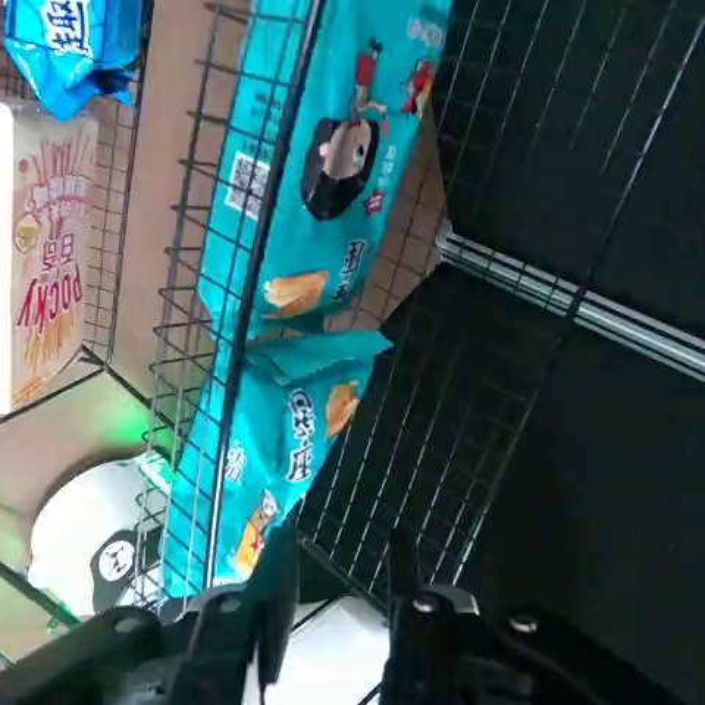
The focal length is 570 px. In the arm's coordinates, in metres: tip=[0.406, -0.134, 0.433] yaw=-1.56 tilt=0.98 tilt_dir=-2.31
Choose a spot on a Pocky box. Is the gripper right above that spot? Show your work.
Pocky box: at (24, 248)
Where the gripper would land: (11, 265)
Gap right in the picture ≈ 0.009 m
Gap up in the picture ≈ 0.003 m
Picture right, in the arm's axes = (cos(yaw), sin(yaw)) = (cos(-1.56), sin(-1.56)) = (0.011, -1.000)
Picture up, in the arm's axes = (-sin(yaw), cos(yaw)) = (1.000, 0.011)
Move = gap right × picture right + gap up × picture up = 0.009 × (0.011, -1.000) + 0.003 × (1.000, 0.011) = (0.003, -0.009) m
New position = tip + move = (0.406, -0.134) + (0.003, -0.009) = (0.409, -0.143) m
Length of the move = √(0.003² + (-0.009)²) = 0.009 m
Lined up (within 0.02 m)? 0.009 < 0.02, so yes
